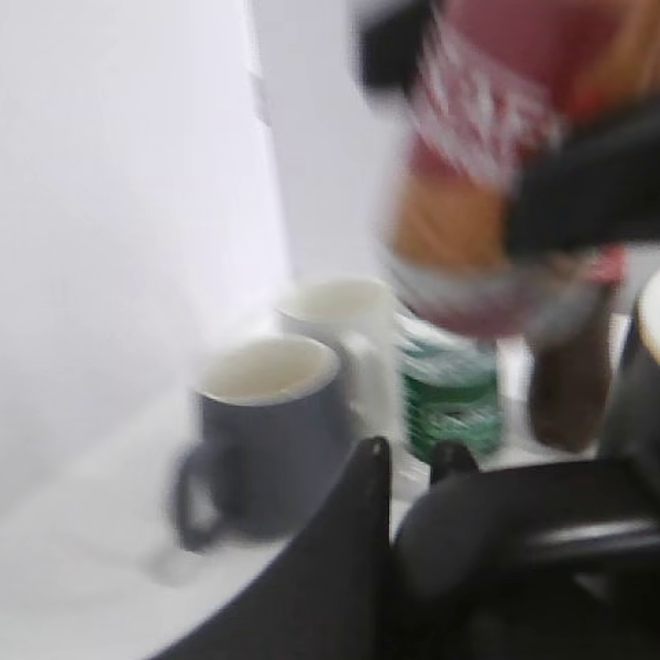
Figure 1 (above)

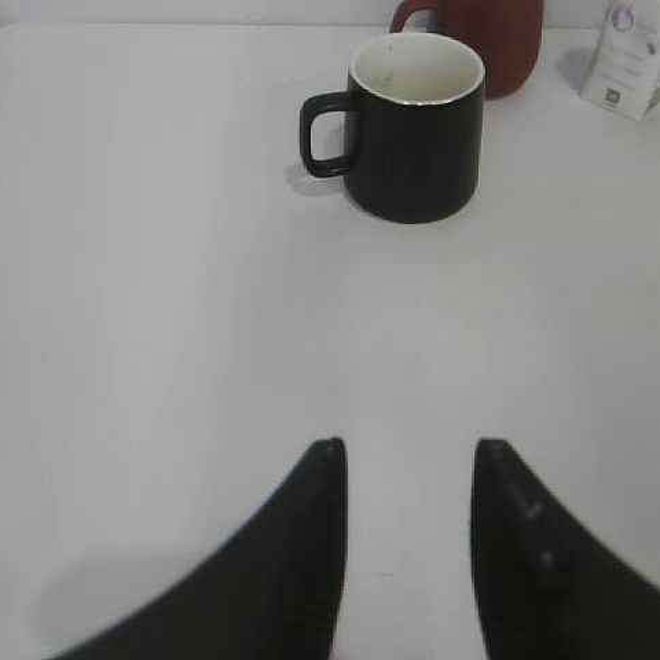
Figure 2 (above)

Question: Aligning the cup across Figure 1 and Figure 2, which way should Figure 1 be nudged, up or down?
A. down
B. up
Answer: B

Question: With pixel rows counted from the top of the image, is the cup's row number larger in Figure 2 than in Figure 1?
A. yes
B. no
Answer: B

